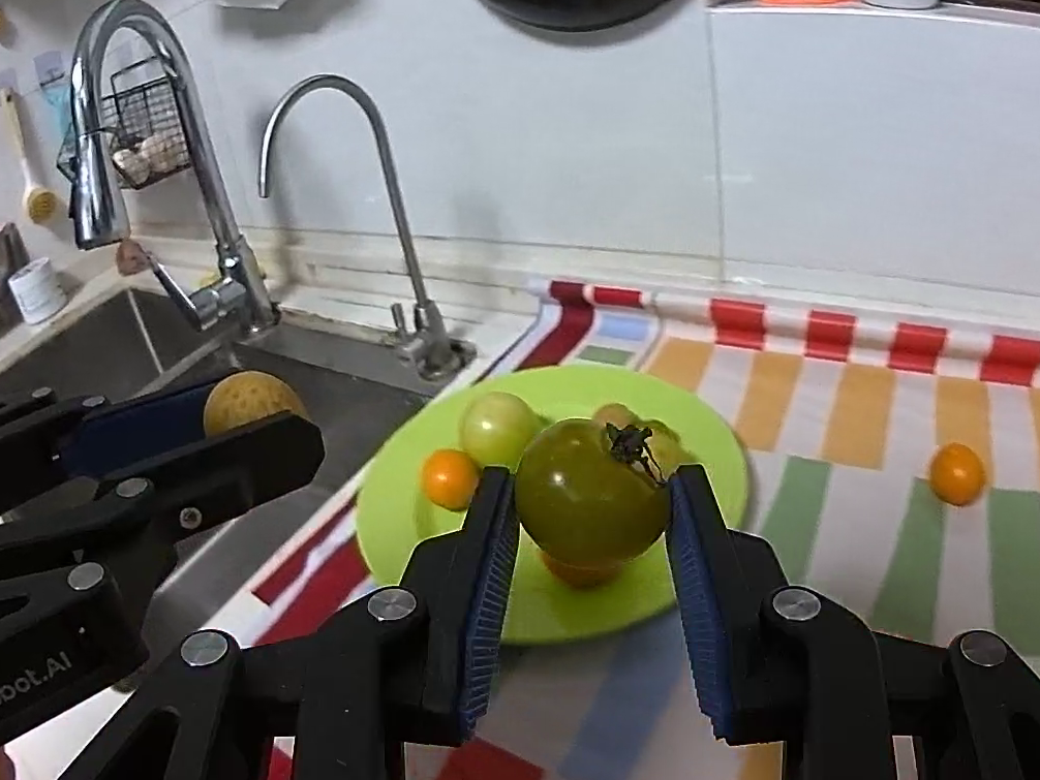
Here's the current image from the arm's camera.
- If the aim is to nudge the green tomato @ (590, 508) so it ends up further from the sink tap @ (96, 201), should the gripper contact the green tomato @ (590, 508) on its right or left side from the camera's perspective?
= left
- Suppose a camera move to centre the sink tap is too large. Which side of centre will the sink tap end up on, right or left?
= right
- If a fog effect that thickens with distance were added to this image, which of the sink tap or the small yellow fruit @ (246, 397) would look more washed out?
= the sink tap
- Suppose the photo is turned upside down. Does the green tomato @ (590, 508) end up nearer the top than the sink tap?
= yes
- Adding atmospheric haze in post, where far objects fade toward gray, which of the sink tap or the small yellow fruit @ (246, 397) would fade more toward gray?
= the sink tap
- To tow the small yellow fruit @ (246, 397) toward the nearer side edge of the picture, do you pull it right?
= no
